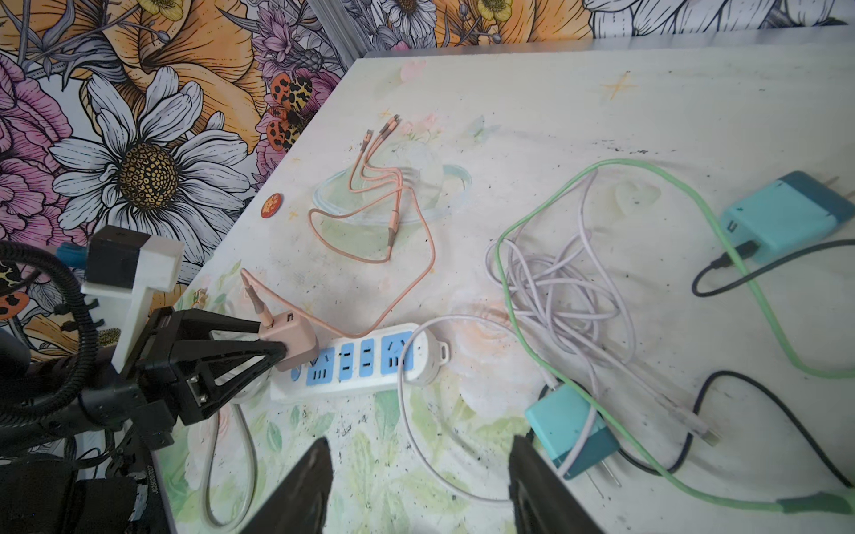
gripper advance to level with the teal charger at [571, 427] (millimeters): 71
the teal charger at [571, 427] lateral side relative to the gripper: right
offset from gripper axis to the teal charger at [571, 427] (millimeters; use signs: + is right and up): [101, -79]
